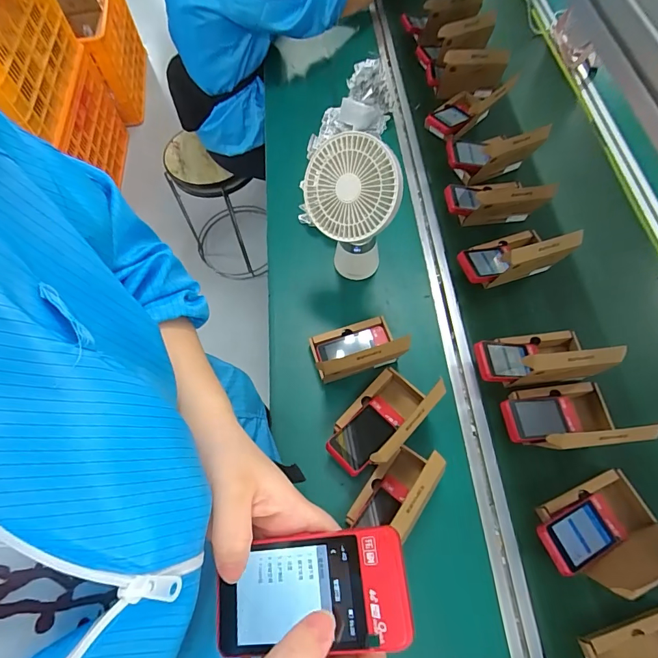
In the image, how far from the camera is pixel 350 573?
24.4cm

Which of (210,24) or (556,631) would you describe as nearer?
(556,631)

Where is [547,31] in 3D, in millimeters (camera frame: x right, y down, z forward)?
(638, -867, 1180)

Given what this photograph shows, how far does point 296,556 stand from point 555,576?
1.673 feet

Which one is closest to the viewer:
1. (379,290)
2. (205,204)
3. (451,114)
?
(379,290)

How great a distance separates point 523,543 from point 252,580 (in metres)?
0.503

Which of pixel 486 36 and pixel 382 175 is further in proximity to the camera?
pixel 486 36

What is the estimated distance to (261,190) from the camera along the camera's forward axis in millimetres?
1783

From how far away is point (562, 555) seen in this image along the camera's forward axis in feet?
1.802

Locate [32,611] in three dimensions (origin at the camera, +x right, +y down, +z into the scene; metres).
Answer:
(-0.133, 0.127, 0.182)

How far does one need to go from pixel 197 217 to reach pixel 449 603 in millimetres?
1606

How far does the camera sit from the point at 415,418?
53.6 cm

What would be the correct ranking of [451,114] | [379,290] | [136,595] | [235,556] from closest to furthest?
[136,595]
[235,556]
[379,290]
[451,114]

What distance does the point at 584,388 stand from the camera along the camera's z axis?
0.675 m

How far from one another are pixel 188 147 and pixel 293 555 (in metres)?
1.483

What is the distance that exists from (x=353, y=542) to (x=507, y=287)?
656 millimetres

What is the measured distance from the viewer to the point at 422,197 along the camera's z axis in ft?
2.901

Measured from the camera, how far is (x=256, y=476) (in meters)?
0.264

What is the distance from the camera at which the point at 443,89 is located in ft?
3.296

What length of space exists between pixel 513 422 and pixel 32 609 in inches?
24.03

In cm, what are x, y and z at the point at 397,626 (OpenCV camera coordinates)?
(3.9, 16.8, 22.9)

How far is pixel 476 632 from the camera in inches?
21.65

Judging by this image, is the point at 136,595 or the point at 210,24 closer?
the point at 136,595
